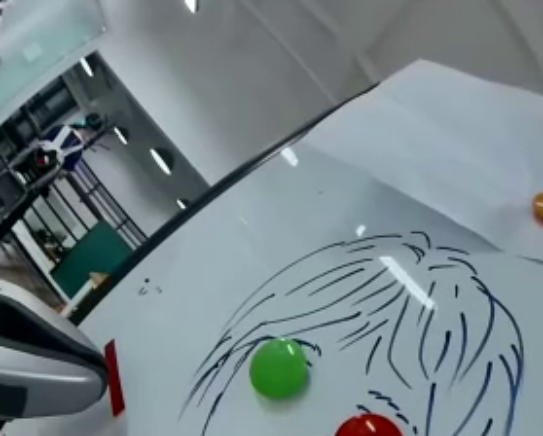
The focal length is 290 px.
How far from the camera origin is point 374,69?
8.970 ft

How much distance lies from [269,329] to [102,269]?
11.431ft

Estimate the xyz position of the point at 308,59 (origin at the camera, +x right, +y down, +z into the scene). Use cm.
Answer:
(32.9, -182.8, 338.2)

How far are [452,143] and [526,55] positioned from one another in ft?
7.459

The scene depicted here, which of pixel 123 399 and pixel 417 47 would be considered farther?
pixel 417 47

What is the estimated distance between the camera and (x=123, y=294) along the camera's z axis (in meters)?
0.247

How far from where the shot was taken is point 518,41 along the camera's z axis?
4.881 ft

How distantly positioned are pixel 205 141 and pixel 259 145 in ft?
2.213

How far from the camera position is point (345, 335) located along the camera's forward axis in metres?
0.132

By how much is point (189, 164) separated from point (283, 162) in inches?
153.11

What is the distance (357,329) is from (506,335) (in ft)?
0.239

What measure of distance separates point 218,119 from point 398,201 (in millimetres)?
4029

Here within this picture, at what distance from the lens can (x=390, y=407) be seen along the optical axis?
0.316 feet

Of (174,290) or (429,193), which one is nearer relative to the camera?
(429,193)

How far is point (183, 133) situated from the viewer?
12.906 feet

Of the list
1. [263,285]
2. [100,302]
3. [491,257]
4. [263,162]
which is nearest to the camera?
[491,257]

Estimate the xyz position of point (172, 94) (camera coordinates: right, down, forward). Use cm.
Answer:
(-127.6, -155.2, 389.1)

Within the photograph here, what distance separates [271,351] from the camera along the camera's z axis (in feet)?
0.439

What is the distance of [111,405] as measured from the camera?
166 mm

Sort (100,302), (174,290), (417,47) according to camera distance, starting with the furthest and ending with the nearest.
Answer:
(417,47) → (100,302) → (174,290)

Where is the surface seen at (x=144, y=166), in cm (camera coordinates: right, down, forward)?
(-196.6, -83.3, 484.9)

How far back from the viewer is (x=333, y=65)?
314.2cm

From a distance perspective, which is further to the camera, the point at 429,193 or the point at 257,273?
the point at 257,273
